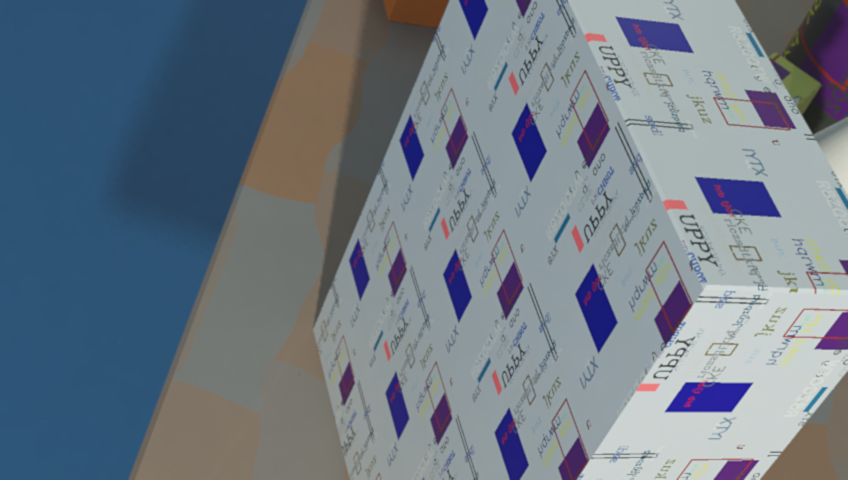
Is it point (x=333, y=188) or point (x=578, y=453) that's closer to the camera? Point (x=578, y=453).
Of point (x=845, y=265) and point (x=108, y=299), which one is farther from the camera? Point (x=108, y=299).
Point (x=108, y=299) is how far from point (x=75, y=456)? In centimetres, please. Approximately 18.6 centimetres.
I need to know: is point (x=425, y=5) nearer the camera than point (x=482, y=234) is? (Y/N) N.
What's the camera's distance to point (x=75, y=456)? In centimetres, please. Approximately 129.3 centimetres.
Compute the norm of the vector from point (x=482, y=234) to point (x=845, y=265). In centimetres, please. Approximately 11.9 centimetres.
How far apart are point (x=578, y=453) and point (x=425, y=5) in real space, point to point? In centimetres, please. Approximately 38.7 centimetres.
